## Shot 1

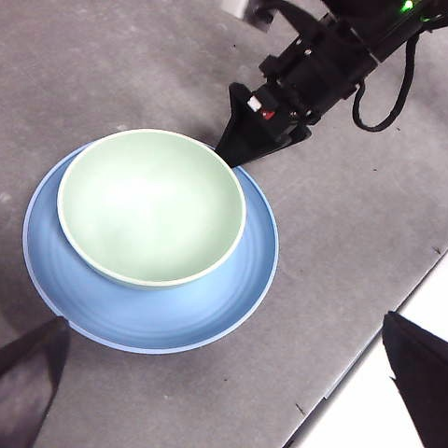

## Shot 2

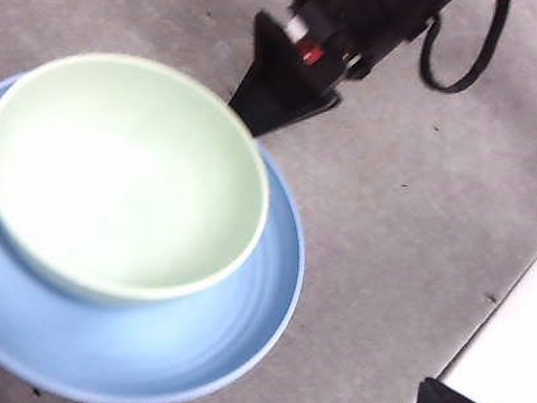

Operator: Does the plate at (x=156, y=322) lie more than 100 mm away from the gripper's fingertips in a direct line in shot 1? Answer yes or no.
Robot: Yes.
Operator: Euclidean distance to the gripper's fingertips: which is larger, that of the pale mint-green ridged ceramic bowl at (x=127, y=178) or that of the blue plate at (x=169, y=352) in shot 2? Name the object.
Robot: pale mint-green ridged ceramic bowl
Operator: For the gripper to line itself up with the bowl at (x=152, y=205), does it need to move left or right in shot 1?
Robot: left
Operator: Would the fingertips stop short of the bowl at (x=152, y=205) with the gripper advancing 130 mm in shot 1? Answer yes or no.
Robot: Yes.
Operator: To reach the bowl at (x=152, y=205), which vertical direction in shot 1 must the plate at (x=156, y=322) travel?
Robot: up
